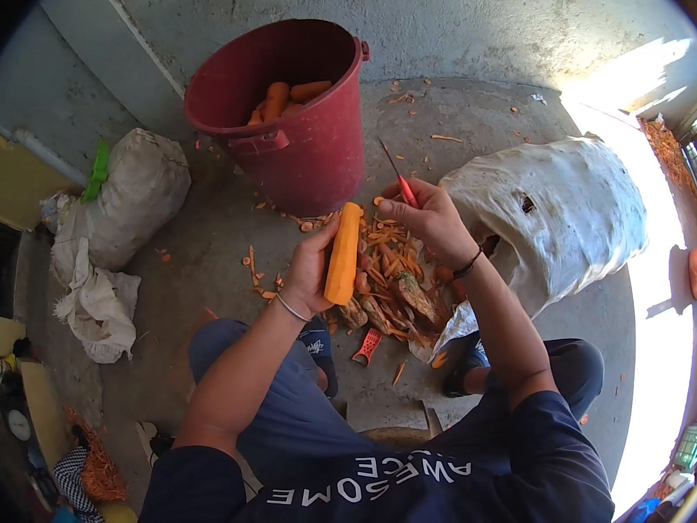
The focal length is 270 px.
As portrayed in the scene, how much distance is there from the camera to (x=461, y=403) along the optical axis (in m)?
0.724

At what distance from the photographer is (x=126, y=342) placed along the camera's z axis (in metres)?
0.699

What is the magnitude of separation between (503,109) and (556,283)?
877 mm

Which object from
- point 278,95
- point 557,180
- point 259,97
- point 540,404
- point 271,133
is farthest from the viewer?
point 259,97

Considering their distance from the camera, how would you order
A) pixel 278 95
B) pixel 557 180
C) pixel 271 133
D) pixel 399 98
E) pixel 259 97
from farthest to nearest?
1. pixel 399 98
2. pixel 259 97
3. pixel 278 95
4. pixel 557 180
5. pixel 271 133

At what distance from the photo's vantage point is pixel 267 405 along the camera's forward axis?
34.5 centimetres

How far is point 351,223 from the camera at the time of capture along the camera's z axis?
0.348m

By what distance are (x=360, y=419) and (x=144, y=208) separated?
1.012 m

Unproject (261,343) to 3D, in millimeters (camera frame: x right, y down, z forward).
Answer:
(-110, 102, 313)

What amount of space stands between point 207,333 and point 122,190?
70.1 centimetres

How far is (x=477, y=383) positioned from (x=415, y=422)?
0.864 feet

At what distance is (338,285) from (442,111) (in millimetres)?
1010

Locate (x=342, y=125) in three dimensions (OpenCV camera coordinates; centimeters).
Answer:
(-1.3, -28.8, 51.6)

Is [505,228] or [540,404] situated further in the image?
[505,228]

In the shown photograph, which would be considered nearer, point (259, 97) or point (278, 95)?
point (278, 95)

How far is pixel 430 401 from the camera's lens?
28.63 inches

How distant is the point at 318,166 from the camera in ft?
1.927

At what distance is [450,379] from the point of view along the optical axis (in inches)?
28.79

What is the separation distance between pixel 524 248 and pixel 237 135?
65.2 centimetres

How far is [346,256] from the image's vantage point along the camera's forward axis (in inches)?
13.09

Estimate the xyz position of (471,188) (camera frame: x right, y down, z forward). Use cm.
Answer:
(31.8, -19.2, 62.7)

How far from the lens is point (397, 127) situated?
3.138 feet

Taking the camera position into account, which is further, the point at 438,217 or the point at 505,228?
the point at 505,228
